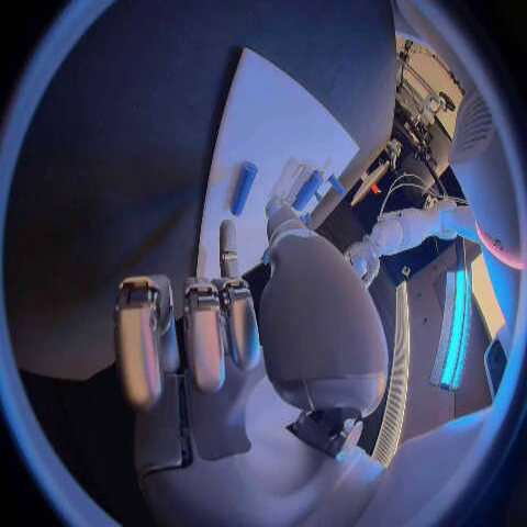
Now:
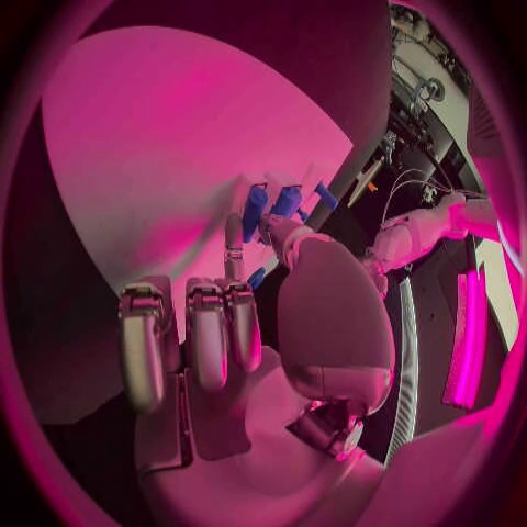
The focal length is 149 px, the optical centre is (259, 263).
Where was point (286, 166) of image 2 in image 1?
[314, 157]
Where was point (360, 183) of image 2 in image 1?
[364, 184]
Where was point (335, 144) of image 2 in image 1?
[345, 146]
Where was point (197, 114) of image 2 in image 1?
[287, 120]
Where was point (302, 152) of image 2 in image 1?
[324, 150]
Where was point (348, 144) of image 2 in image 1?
[354, 146]
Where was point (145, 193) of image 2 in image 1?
[253, 151]
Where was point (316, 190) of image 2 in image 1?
[329, 179]
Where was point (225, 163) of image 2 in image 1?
[289, 148]
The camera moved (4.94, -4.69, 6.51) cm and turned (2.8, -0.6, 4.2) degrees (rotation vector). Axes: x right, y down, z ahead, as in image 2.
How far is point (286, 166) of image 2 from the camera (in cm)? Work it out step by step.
In image 1: (314, 157)
Lens distortion: too large to triangulate
Depth by eye ≈ 13.5 cm
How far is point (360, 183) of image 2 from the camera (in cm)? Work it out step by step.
In image 1: (364, 184)
Lens distortion: too large to triangulate
Depth by eye ≈ 126.7 cm
